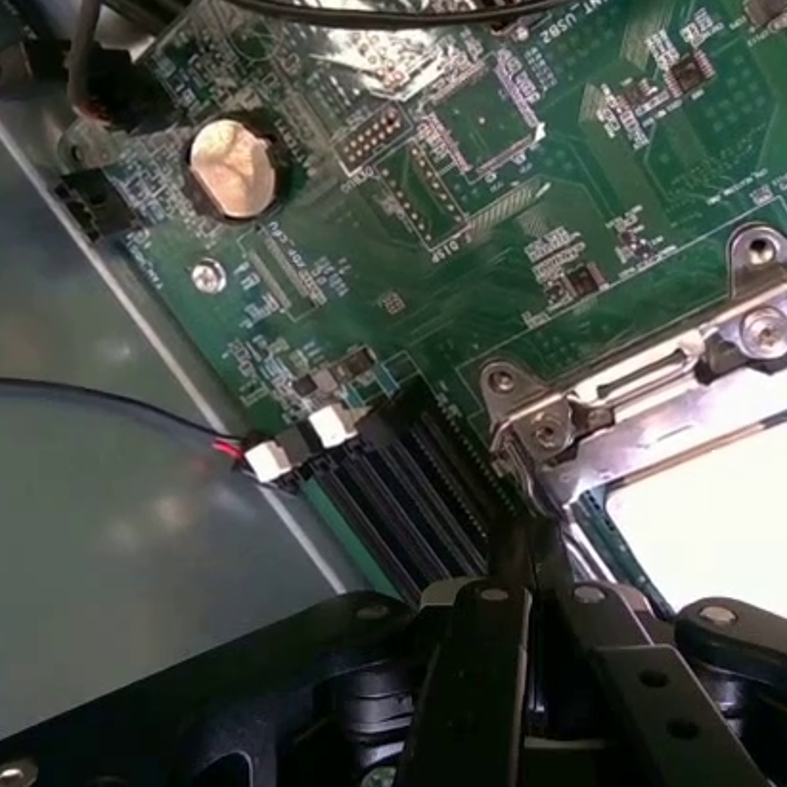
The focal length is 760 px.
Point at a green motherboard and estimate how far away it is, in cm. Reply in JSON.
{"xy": [487, 117], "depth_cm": 13.9}
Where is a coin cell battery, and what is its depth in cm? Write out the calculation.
Location: (232, 163)
Endpoints: (218, 117), (253, 217)
Apparent span = √((253 − 218)² + (217 − 117)²) = 106 px
Physical span ≈ 2.1 cm
Distance from the camera = focal length × physical span ÷ apparent span = 760 × 2.1 ÷ 106 = 15.1 cm
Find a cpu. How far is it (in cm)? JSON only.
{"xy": [738, 529], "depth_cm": 14.6}
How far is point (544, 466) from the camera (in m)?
0.156
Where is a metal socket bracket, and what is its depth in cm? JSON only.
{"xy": [757, 336], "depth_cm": 13.3}
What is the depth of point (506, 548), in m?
0.137
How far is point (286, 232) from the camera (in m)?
0.161
